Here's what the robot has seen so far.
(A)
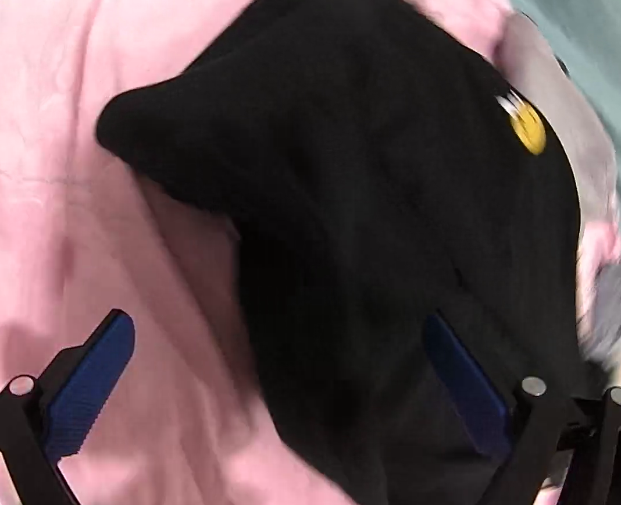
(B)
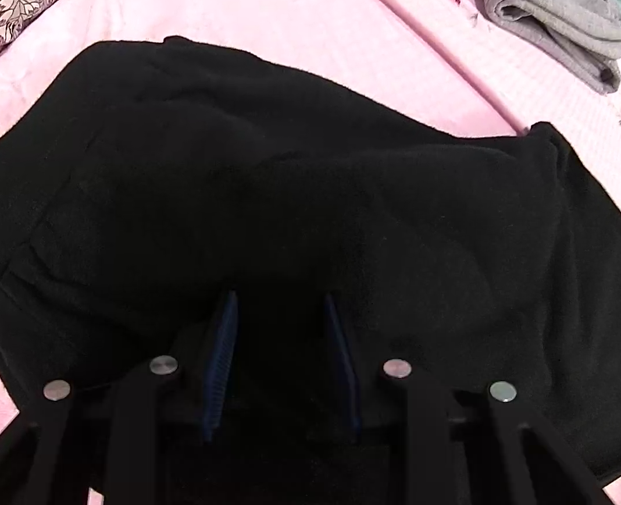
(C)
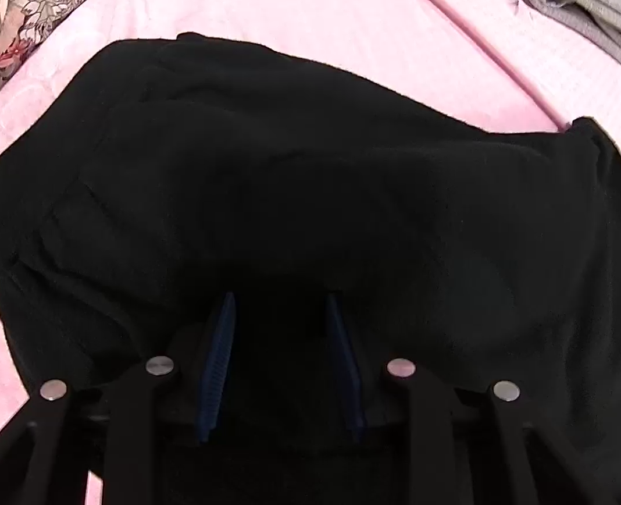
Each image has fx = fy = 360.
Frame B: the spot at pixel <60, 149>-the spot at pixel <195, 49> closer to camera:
spot at pixel <60, 149>
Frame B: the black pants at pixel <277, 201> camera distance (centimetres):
12
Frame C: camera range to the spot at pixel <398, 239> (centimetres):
13
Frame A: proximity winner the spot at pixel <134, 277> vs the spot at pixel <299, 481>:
spot at pixel <134, 277>
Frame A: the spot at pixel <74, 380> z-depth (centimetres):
7
